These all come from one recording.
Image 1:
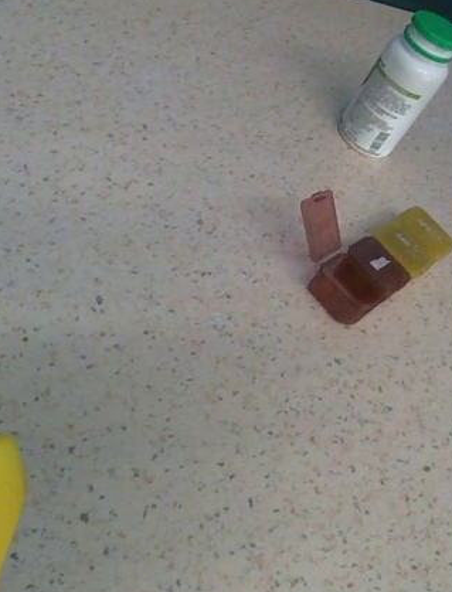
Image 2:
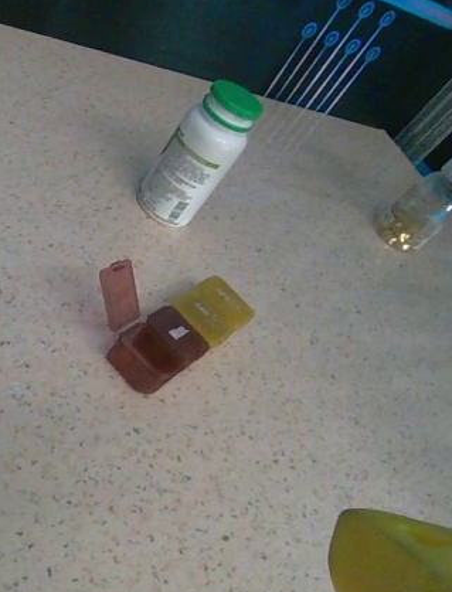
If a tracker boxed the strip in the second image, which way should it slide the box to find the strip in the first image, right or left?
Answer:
right
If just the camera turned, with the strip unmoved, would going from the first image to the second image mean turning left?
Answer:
no
